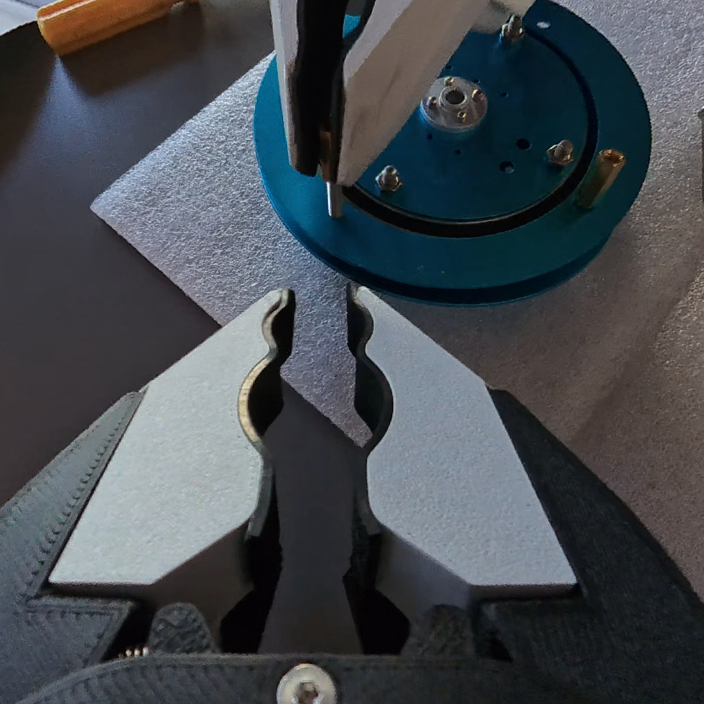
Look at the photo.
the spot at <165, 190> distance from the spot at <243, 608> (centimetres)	14.1
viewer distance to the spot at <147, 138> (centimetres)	19.3
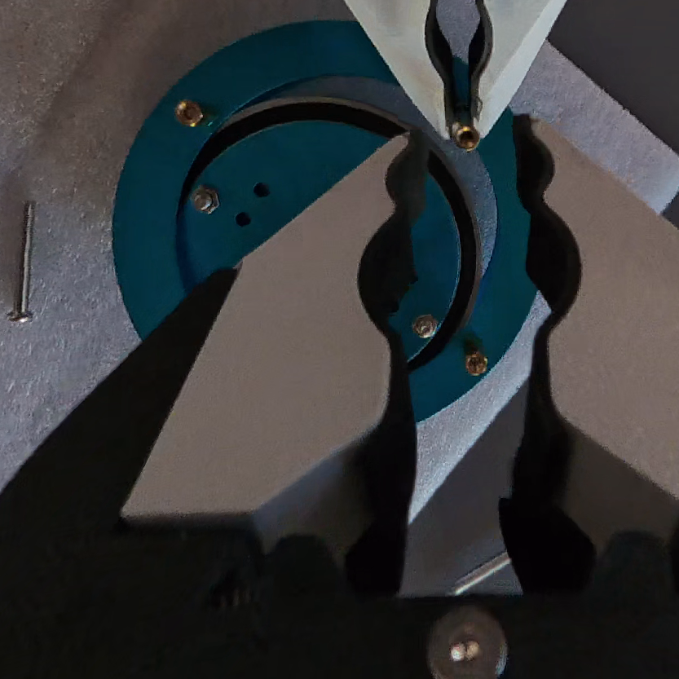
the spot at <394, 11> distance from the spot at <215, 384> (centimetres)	10.0
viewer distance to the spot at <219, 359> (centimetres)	8.7
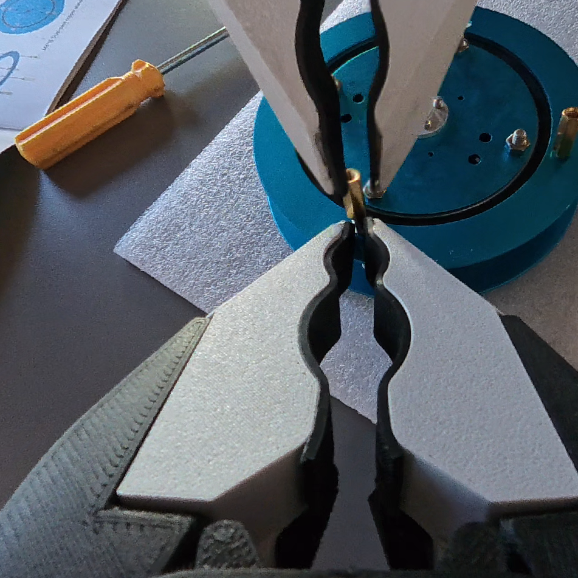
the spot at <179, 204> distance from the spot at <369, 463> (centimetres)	12.7
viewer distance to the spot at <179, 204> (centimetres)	21.0
